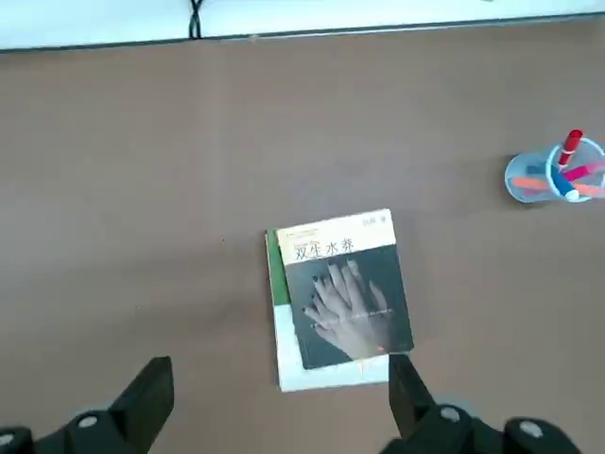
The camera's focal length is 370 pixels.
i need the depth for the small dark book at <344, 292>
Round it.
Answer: 53 cm
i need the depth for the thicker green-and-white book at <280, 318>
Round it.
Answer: 54 cm
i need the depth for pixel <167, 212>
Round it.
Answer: 56 cm
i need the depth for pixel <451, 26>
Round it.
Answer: 59 cm
